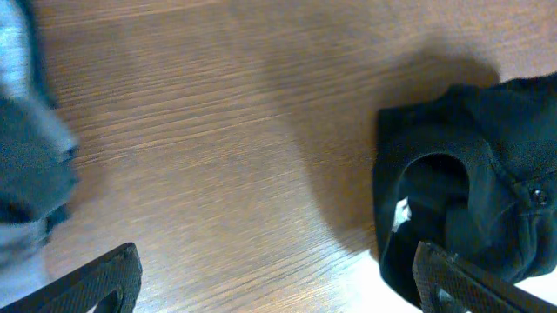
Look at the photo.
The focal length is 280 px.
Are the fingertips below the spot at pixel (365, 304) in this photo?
no
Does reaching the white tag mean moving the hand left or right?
right
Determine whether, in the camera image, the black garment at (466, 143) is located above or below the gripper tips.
above
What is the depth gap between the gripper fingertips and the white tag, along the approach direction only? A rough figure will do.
around 6 inches
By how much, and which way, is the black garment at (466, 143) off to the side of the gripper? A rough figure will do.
right: 6 inches
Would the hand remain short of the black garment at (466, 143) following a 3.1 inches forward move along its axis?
yes
